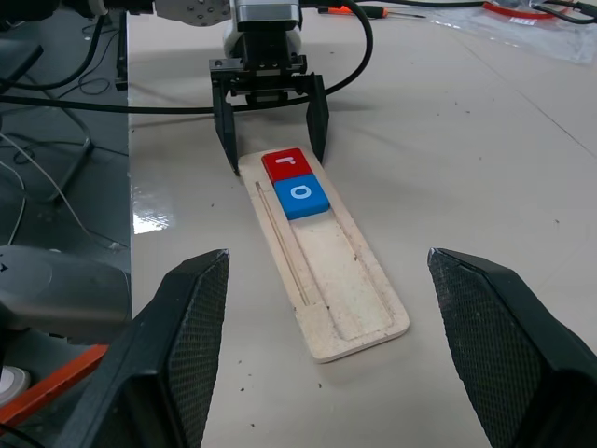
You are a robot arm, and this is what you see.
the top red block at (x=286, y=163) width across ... 3.1 centimeters
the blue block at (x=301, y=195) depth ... 26.1 centimeters
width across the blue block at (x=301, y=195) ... 3.2 centimeters
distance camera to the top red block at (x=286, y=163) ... 28.1 centimeters
